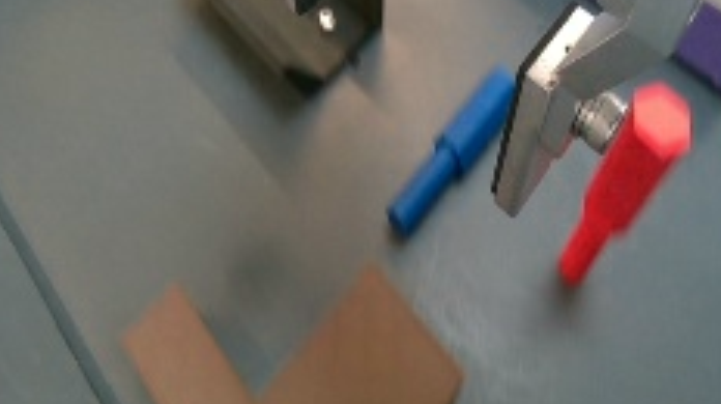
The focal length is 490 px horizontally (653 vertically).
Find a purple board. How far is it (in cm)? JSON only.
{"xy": [716, 45], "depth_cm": 30.2}
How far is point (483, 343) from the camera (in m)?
0.25
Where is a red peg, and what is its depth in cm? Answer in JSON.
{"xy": [657, 128], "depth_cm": 18.0}
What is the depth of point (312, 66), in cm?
30.9
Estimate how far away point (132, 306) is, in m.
0.25
